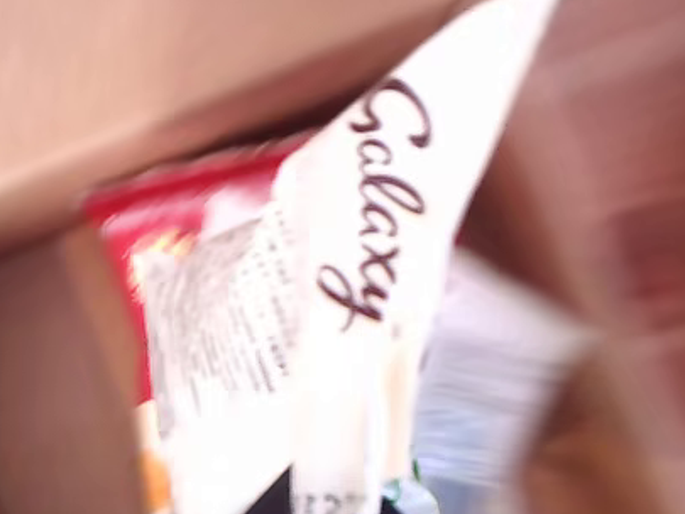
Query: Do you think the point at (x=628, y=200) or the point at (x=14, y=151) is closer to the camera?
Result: The point at (x=14, y=151), I think.
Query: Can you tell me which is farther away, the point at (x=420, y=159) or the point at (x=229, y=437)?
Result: The point at (x=229, y=437) sits farther back.
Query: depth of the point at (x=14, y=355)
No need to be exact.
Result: It's roughly 25 centimeters from the lens.
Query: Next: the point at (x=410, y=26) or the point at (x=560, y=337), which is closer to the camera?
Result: It's the point at (x=410, y=26).
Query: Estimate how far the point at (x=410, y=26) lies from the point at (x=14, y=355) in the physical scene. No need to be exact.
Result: Looks like 17 centimeters.
